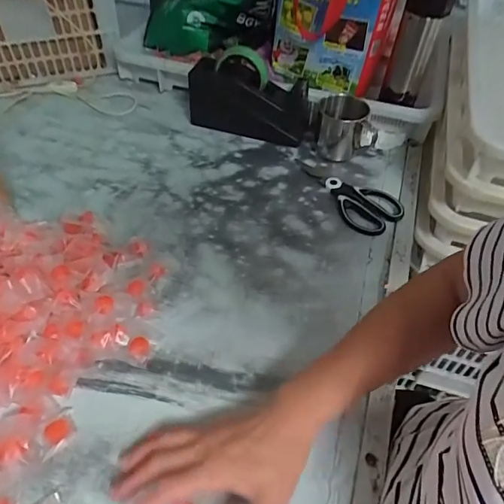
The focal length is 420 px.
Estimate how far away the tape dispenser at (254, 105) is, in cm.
70.8
